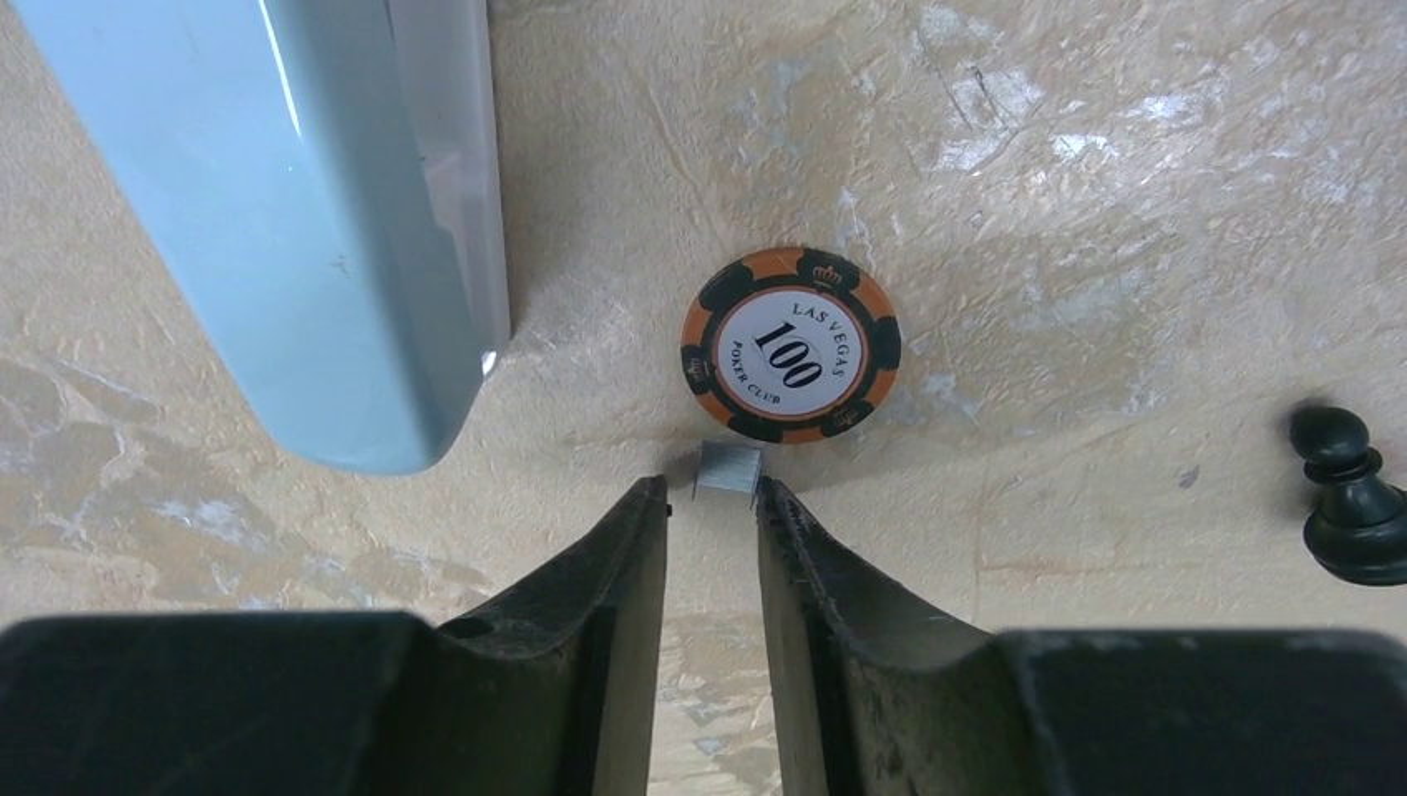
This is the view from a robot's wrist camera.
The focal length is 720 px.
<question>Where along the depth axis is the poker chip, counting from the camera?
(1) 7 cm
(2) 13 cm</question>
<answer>(2)</answer>
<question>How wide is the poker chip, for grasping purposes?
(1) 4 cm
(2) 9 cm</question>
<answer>(1)</answer>
